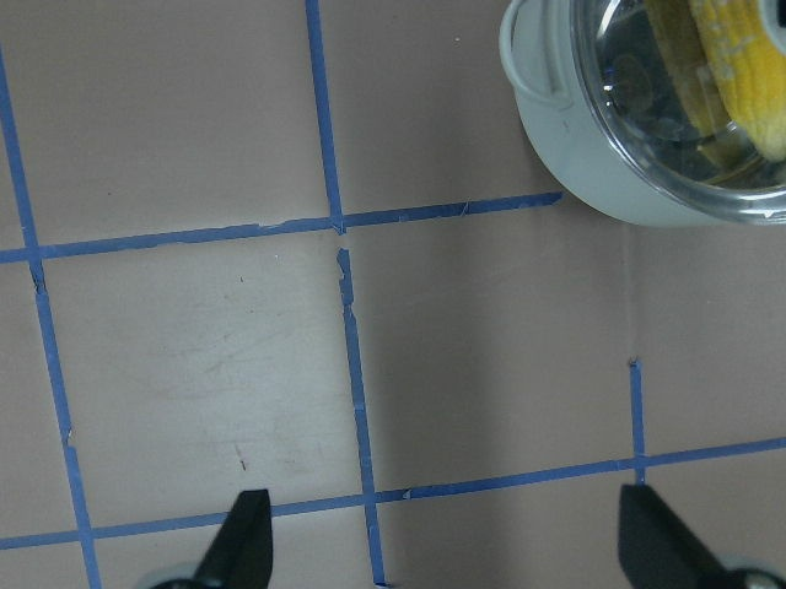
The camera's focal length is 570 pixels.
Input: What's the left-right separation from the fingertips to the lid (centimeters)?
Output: 19.6 right
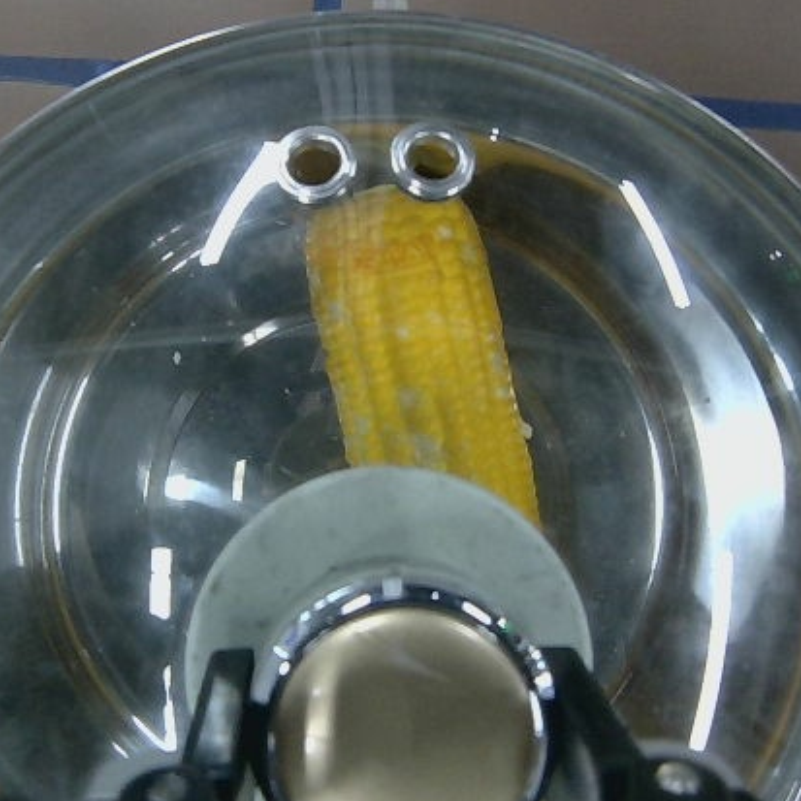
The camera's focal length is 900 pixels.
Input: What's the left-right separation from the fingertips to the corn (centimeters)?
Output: 0.7 right
